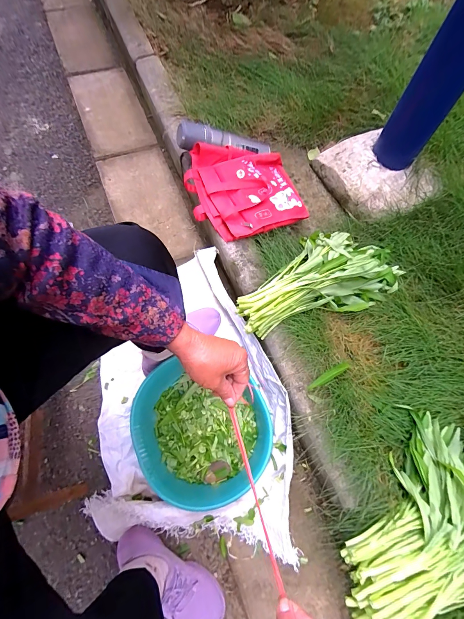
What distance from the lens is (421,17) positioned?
4.078 feet

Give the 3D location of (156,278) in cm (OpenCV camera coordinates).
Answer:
(-9.2, -3.7, 35.3)

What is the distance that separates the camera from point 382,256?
75.0 centimetres

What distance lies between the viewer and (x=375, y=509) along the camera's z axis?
0.518 m

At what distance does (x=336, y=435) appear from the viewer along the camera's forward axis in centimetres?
54.4

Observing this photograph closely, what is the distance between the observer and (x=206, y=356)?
34.1 centimetres

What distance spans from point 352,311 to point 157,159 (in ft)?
2.874

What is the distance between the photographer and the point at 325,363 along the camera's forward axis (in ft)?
2.083

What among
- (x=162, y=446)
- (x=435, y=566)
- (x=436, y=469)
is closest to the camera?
(x=435, y=566)

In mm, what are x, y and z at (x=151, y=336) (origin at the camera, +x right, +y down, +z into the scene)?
(-91, 31, 325)

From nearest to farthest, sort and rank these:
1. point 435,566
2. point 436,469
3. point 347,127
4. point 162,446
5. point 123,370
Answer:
1. point 435,566
2. point 436,469
3. point 162,446
4. point 123,370
5. point 347,127

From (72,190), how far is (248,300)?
2.652 feet

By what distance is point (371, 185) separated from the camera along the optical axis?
839mm

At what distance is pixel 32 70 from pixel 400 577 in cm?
203.5

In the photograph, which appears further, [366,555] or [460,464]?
[460,464]

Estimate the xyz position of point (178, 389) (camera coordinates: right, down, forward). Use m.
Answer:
(-0.137, 0.206, 0.731)

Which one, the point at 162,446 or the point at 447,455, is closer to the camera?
the point at 447,455

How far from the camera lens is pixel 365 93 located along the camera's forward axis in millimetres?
1015

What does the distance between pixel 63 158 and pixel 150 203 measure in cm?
39.7

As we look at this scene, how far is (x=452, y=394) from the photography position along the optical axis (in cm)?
65.2

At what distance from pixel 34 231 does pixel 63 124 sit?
46.86 inches

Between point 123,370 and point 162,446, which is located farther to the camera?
point 123,370

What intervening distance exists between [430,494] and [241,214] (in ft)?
2.355
